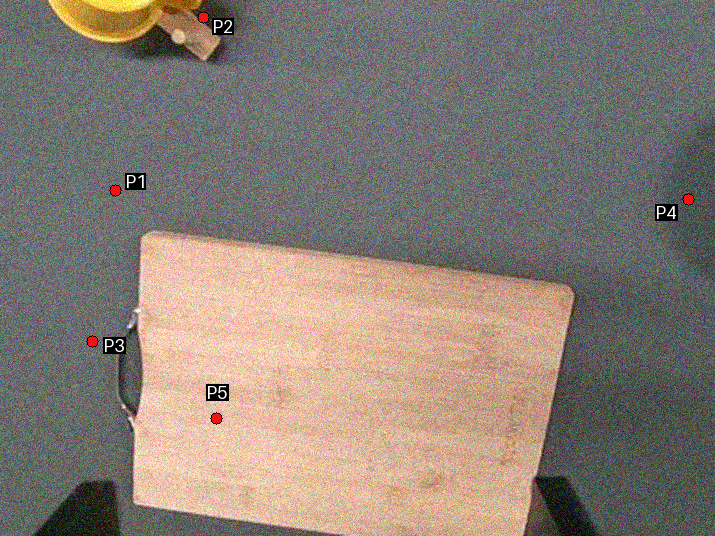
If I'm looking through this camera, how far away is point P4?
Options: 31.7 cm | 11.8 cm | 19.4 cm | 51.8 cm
51.8 cm
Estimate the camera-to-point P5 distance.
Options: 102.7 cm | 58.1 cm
58.1 cm
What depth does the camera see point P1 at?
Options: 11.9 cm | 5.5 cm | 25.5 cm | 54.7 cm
54.7 cm
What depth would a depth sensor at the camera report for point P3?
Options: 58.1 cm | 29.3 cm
58.1 cm
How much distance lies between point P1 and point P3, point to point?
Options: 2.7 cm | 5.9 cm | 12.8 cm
12.8 cm
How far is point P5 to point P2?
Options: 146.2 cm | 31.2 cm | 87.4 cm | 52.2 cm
31.2 cm
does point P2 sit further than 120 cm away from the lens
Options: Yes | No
No
